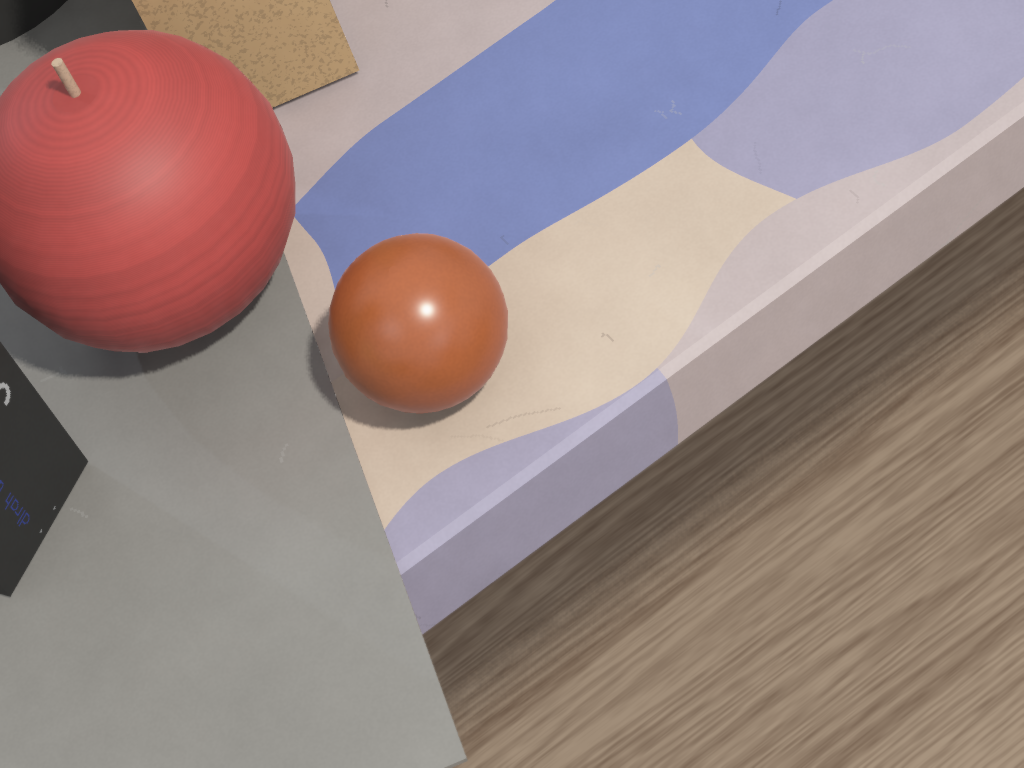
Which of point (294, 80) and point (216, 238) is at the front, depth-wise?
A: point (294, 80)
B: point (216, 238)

B

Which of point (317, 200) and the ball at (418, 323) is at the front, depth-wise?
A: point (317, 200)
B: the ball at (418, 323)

B

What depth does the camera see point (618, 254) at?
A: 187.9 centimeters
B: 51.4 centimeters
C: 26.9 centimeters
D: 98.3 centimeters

B

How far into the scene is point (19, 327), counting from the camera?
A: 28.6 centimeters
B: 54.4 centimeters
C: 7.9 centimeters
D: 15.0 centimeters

B

